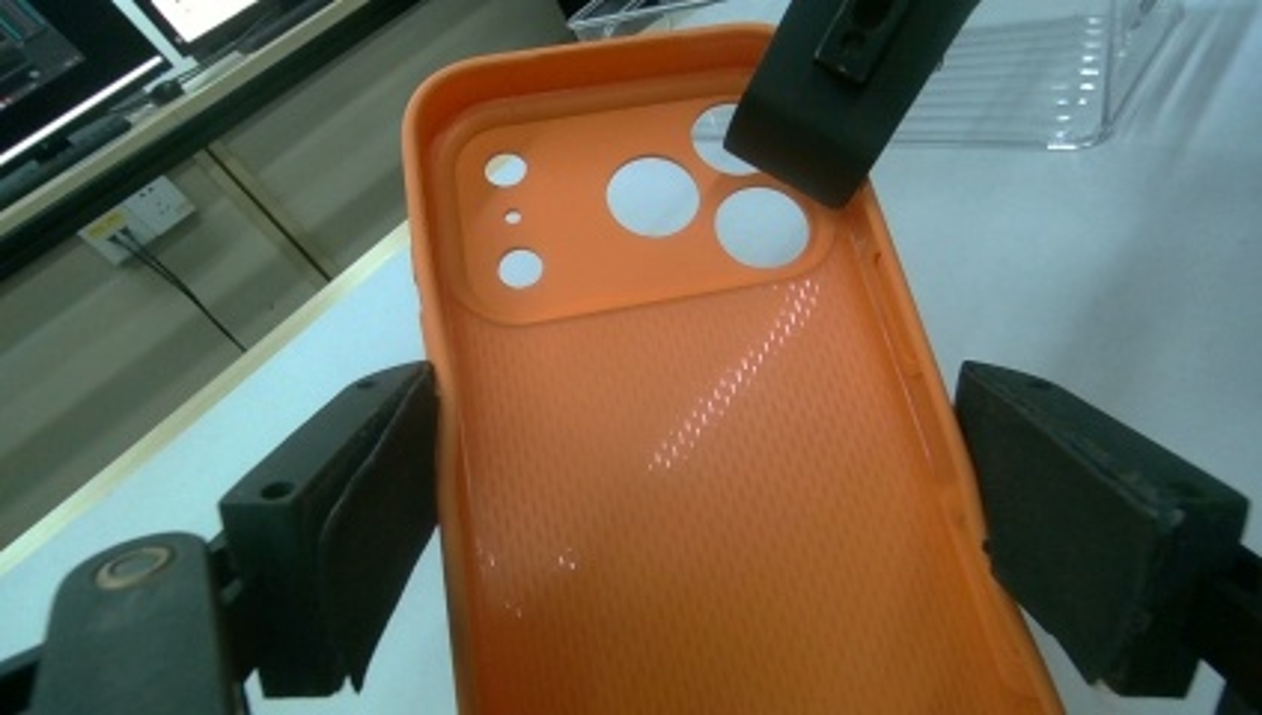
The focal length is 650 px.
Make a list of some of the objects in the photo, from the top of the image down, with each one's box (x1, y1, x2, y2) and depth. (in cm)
1. clear plastic tray: [896, 0, 1182, 149]; 25.7 cm
2. white power outlet: [77, 176, 196, 265]; 119.3 cm

